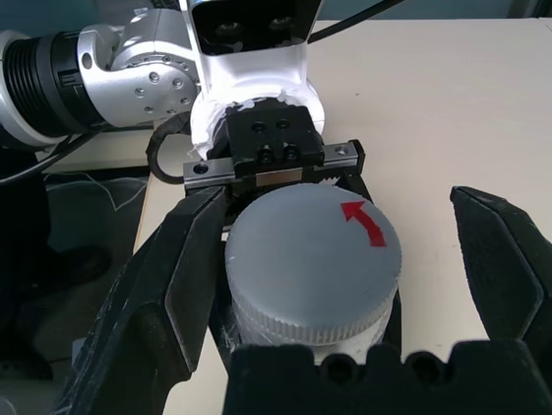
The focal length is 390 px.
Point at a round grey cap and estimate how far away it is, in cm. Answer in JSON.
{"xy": [313, 256], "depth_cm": 10.5}
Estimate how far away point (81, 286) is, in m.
0.992
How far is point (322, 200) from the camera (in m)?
0.120
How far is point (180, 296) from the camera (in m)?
0.081
